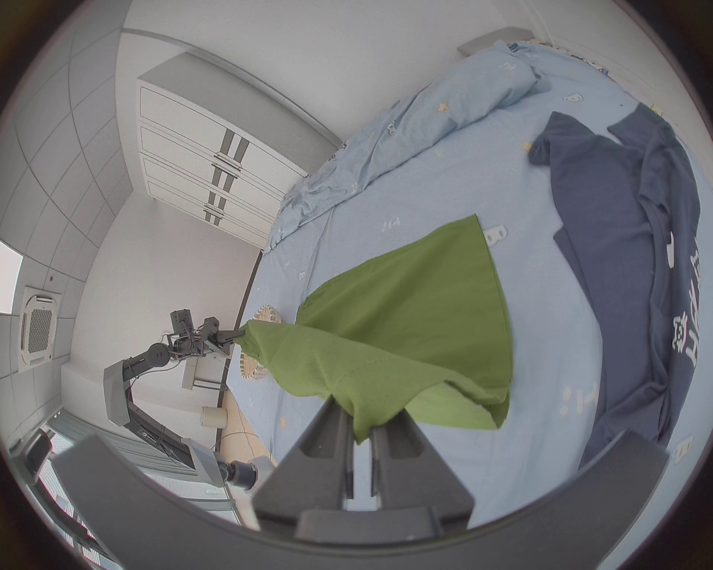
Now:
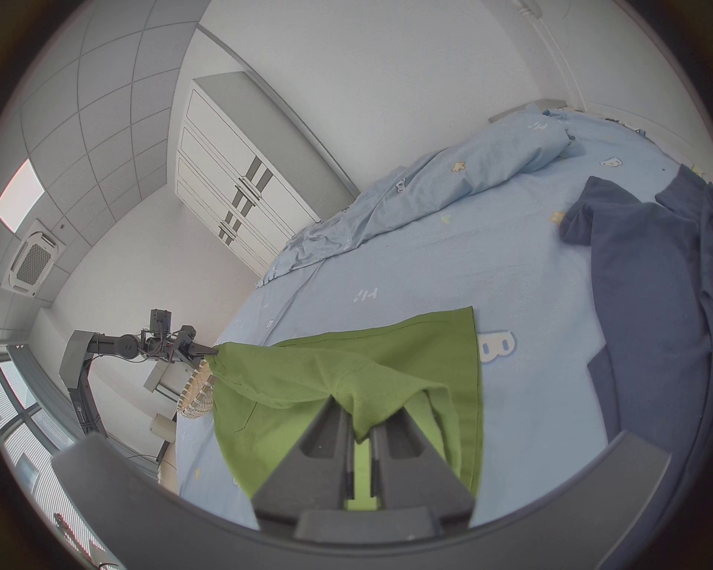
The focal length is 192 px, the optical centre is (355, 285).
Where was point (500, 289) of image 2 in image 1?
[492, 200]
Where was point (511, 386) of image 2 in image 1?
[509, 255]
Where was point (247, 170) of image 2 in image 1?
[221, 145]
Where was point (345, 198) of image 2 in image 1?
[326, 148]
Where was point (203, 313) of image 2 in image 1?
[217, 299]
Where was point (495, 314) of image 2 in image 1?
[491, 216]
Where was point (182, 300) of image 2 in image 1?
[193, 292]
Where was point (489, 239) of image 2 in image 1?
[478, 166]
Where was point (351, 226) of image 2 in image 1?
[353, 172]
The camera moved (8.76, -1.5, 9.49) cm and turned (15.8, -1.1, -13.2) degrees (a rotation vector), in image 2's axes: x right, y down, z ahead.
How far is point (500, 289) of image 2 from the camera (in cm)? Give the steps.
Same point in image 1: (492, 200)
Lens distortion: too large to triangulate
Depth ≈ 18.9 cm
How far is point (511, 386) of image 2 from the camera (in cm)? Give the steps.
Same point in image 1: (509, 255)
Lens distortion: too large to triangulate
Depth ≈ 12.3 cm
